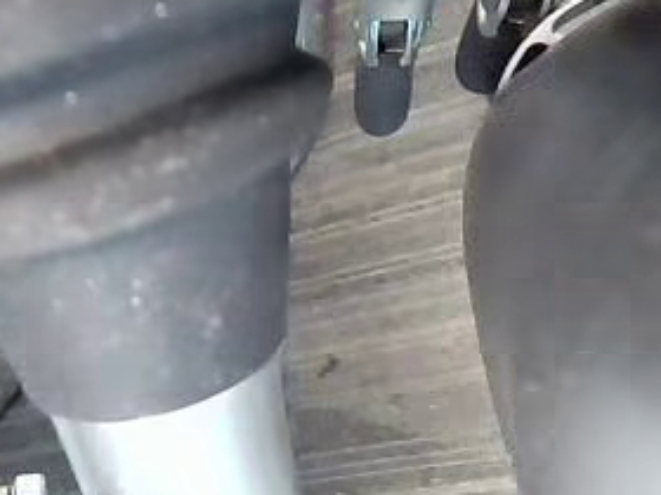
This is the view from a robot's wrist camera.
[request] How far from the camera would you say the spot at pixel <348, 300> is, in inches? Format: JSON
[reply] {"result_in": 25.0}
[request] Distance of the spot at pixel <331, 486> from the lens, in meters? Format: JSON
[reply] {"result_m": 0.660}
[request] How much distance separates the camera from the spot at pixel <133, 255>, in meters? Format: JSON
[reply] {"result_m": 0.059}
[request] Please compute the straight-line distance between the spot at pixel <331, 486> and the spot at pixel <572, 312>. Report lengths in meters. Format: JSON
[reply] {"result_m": 0.621}
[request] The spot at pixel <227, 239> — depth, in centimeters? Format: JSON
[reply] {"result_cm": 6.5}
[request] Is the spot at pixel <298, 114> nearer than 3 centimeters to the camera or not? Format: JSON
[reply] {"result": false}
